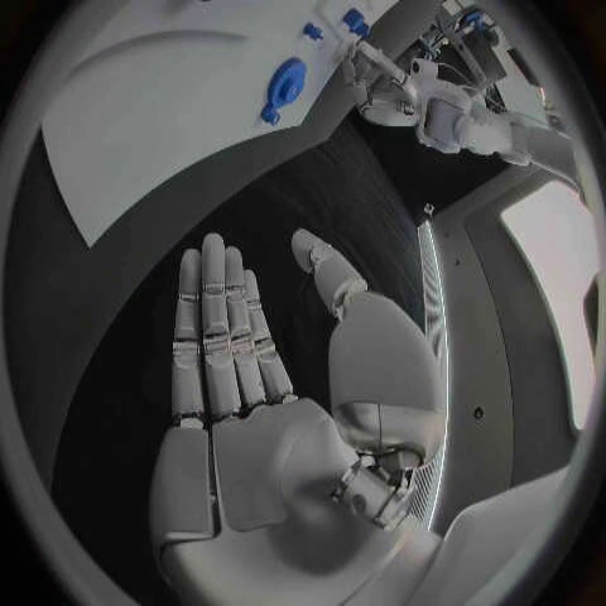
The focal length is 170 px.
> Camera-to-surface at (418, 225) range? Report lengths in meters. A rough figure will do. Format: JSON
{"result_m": 2.50}
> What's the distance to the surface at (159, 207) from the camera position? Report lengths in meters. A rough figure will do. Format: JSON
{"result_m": 0.15}
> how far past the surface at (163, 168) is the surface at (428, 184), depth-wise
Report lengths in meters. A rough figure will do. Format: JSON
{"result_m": 1.86}
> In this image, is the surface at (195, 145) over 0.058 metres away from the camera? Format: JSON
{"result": true}
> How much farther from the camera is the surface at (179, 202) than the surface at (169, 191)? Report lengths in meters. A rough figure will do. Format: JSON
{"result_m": 0.03}
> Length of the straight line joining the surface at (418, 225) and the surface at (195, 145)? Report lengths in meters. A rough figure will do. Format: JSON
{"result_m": 3.42}
